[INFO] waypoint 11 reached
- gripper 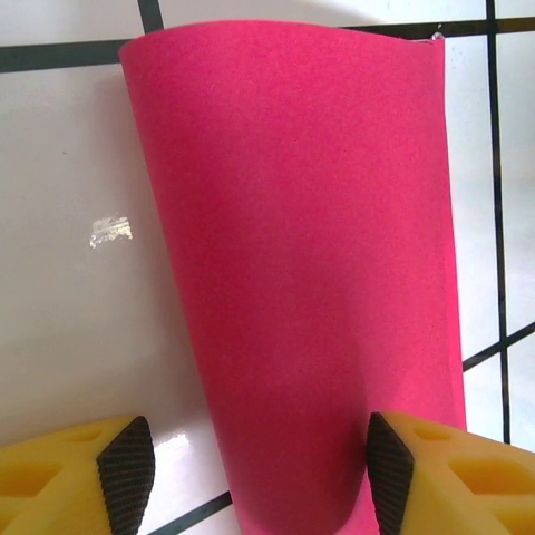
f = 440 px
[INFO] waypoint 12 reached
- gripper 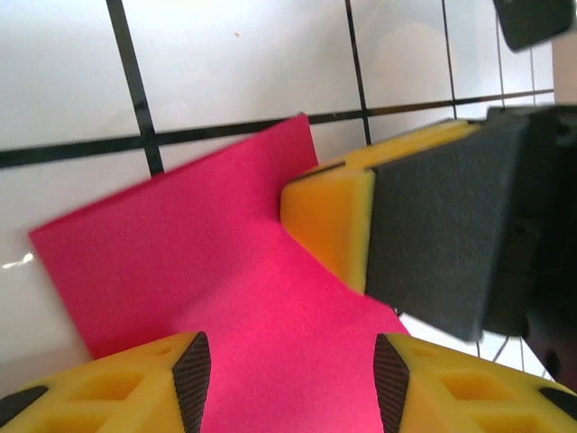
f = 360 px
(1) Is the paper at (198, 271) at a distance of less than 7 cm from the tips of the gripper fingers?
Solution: Yes
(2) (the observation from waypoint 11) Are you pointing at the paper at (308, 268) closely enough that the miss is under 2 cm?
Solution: No
